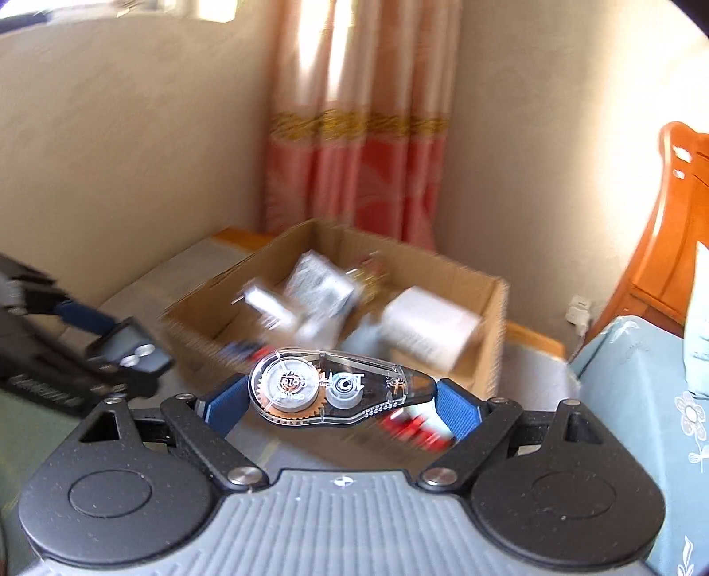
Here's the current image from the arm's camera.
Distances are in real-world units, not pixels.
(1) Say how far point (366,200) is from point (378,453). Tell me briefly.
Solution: I'd say 609 millimeters.
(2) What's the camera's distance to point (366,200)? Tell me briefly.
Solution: Around 712 millimeters.
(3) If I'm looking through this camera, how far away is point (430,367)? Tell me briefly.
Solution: Roughly 308 millimeters from the viewpoint.
